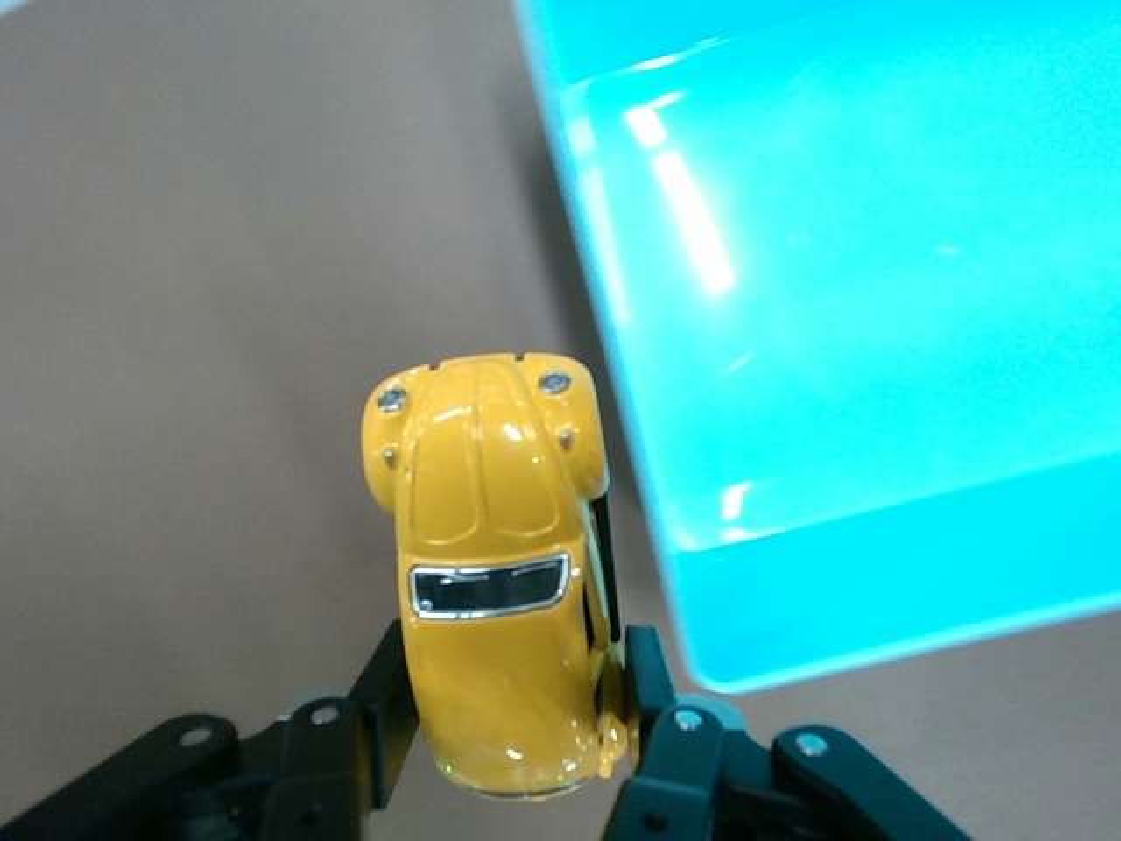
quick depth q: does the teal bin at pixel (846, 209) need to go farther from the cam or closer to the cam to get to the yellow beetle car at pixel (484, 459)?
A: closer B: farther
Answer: A
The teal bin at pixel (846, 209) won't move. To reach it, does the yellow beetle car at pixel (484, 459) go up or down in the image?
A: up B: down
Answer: A
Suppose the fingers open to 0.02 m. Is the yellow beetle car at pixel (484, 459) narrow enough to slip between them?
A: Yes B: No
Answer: B
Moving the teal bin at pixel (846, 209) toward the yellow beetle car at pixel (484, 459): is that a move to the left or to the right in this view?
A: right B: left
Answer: B
